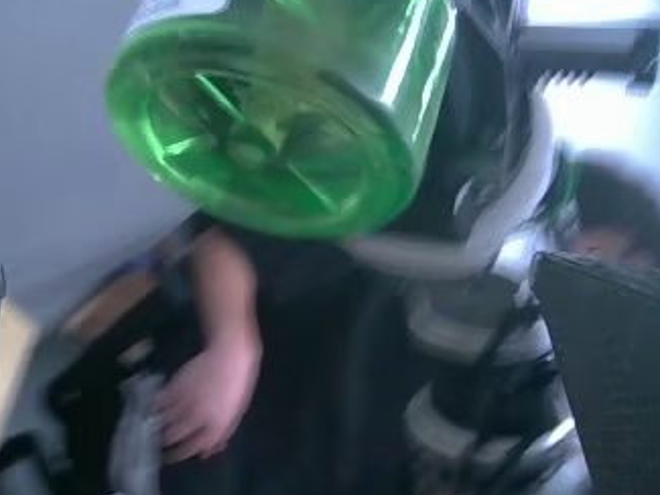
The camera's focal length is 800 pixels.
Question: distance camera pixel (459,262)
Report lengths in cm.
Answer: 24.8

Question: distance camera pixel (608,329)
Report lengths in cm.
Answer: 9.5

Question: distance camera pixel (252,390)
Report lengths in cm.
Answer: 92.0

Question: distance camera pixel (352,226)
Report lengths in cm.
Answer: 15.2

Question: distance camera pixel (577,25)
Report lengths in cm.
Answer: 21.6

